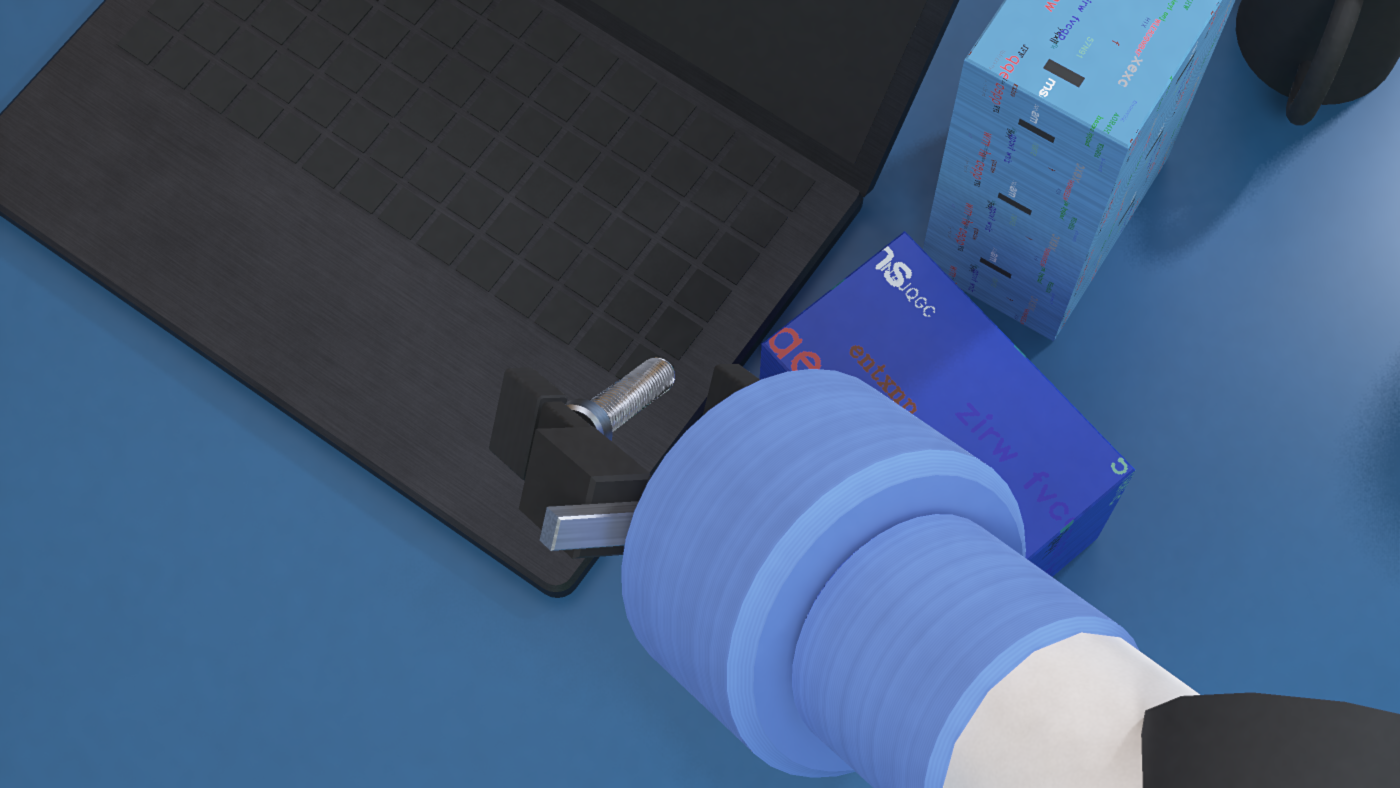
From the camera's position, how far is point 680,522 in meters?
0.475

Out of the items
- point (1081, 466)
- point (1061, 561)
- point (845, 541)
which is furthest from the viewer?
point (1061, 561)

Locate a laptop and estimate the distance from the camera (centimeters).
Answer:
(462,203), 86.2 centimeters

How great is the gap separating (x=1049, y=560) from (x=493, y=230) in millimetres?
250

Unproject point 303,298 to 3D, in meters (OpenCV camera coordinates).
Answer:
(-0.152, -0.037, 0.849)

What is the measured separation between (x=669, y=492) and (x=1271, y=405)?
429mm

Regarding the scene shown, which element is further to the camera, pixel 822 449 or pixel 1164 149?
pixel 1164 149

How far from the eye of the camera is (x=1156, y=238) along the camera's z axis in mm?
870

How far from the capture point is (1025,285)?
2.713 ft

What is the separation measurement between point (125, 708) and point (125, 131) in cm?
23.0

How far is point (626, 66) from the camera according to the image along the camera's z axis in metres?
0.883

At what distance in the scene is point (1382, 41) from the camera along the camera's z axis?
2.777ft

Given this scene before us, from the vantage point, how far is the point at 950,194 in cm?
79.9

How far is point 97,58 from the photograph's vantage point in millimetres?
887

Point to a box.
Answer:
(1061, 143)

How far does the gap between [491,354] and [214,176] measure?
13.4cm

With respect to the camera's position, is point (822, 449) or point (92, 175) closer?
point (822, 449)

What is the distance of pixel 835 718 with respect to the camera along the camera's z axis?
45.1 centimetres

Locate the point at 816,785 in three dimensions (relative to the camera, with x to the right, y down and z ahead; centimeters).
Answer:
(4.2, 14.0, 79.4)
